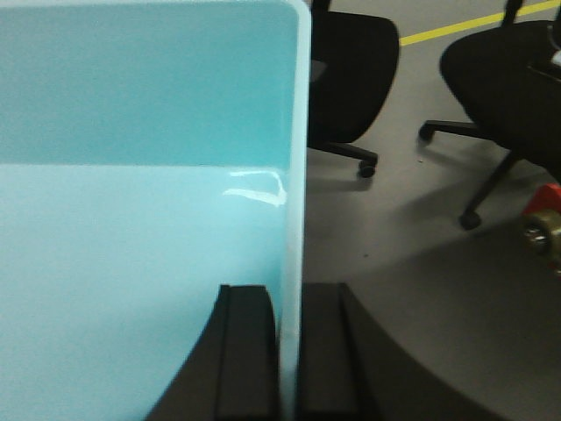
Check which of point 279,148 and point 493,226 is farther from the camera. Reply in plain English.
Of point 279,148 and point 493,226, the one sitting further away is point 493,226.
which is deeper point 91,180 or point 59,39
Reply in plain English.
Comparing how far point 91,180 and point 59,39 are from the camera, the farther is point 91,180.
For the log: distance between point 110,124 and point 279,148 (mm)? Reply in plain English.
In the real scene, point 110,124 and point 279,148 are separated by 93 mm, point to point.
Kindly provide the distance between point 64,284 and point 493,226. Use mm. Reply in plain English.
Going straight from point 64,284 to point 493,226 covers 1394 mm.
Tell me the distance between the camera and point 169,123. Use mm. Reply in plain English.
From the look of it, point 169,123 is 241 mm from the camera.
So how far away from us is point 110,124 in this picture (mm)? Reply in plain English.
The camera sees point 110,124 at a depth of 242 mm.
